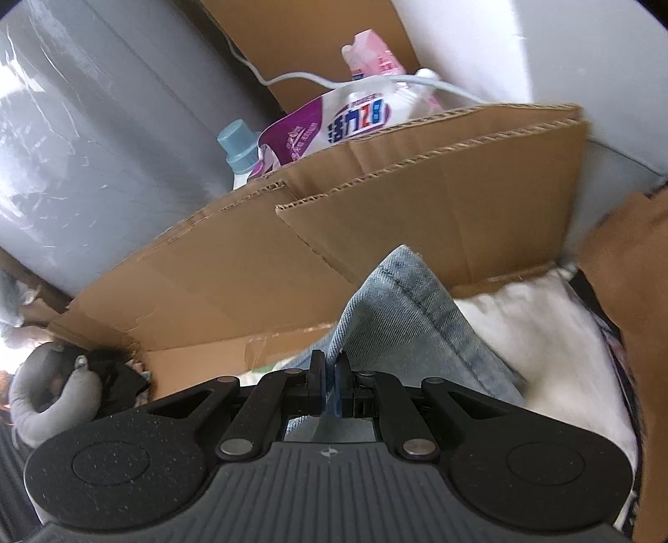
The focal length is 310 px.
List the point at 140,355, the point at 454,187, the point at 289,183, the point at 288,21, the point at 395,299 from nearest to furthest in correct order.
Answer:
the point at 395,299 < the point at 454,187 < the point at 289,183 < the point at 288,21 < the point at 140,355

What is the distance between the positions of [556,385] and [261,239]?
303 millimetres

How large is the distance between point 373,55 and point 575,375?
1.216 feet

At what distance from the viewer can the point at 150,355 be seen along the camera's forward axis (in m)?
0.589

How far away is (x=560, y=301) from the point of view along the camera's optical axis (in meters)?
0.238

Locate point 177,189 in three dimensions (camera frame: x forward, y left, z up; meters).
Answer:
(0.324, 0.179, 0.112)

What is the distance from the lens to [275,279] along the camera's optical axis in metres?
0.325

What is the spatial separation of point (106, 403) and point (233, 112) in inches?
23.29

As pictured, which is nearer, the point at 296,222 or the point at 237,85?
the point at 296,222

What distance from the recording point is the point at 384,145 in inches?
7.69

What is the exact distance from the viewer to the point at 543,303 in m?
0.246

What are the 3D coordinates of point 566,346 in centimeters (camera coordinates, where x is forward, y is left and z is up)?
(22.3, -21.9, -5.7)

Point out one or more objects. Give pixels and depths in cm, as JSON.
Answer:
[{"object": "pale bedding", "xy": [539, 330], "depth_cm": 24.2}]

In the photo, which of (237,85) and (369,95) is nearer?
(369,95)

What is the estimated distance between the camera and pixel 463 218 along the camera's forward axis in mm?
217

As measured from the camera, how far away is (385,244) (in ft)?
0.830

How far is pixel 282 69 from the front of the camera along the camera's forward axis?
375 mm

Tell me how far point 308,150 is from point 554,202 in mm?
204
